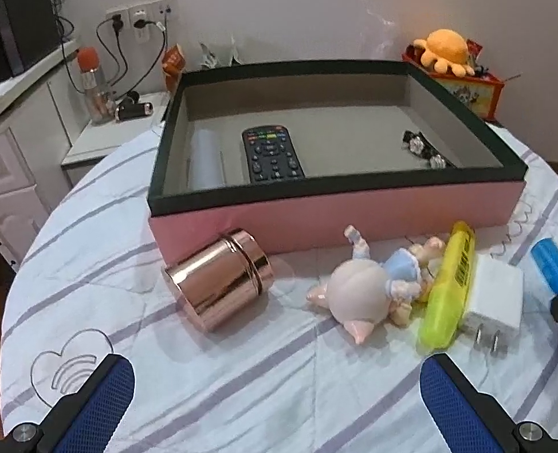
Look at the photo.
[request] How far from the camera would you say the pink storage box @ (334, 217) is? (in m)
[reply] approx. 0.230 meters
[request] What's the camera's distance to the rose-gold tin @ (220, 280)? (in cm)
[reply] approx. 18.5 centimeters
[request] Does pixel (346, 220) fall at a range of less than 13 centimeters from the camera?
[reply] nope
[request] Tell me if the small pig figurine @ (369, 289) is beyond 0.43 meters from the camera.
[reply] nope
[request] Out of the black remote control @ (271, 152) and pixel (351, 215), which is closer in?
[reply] pixel (351, 215)
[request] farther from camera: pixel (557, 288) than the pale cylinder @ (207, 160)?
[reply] nope
